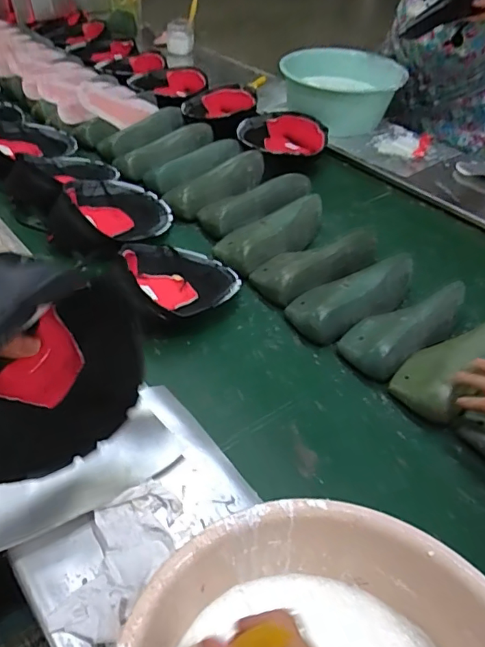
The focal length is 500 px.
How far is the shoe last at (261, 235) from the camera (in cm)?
92.5
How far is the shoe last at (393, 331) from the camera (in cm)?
76.6
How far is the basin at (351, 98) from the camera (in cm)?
135.9
